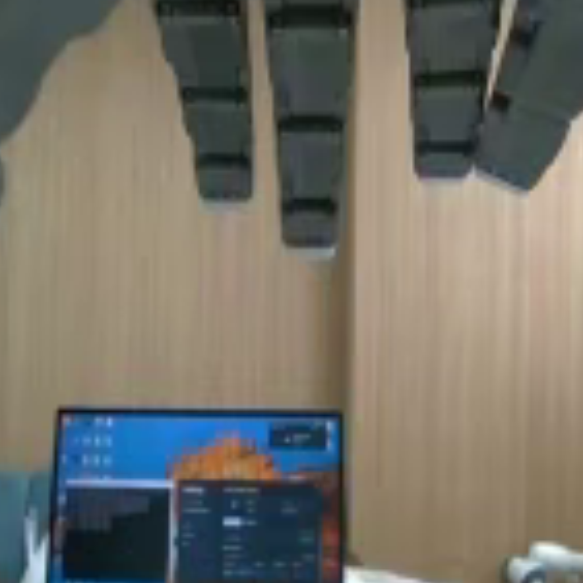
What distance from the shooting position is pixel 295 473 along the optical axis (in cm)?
102.6

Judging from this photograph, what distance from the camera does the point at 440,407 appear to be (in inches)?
103.04

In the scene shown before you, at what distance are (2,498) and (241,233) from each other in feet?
4.62

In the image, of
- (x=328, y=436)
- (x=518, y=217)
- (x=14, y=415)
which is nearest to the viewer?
(x=328, y=436)

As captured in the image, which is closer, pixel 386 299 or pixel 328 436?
pixel 328 436

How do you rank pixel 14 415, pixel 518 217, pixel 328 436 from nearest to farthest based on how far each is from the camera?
pixel 328 436 < pixel 14 415 < pixel 518 217

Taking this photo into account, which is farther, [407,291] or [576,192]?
[576,192]

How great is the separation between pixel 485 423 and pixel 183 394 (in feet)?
4.69

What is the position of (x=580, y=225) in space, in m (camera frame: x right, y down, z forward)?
(1.484, -0.251, 2.980)

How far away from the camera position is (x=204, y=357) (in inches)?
106.99

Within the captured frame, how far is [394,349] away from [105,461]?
177.3 centimetres

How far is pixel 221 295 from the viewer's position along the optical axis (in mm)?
2758

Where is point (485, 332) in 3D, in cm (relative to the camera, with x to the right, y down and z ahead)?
(91.6, 15.1, 270.6)

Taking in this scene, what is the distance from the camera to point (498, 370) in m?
2.70

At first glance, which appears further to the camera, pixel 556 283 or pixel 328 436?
pixel 556 283

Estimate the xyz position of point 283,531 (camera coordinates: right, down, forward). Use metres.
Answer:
(-0.015, 0.328, 1.005)

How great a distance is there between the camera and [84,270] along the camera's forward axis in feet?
8.77

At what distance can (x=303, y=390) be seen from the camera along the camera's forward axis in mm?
2769

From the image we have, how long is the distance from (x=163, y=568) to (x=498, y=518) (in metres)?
2.06

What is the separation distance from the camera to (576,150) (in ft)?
9.92

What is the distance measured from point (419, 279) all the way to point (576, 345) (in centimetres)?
92.0

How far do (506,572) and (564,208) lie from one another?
141.1cm

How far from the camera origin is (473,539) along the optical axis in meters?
2.58
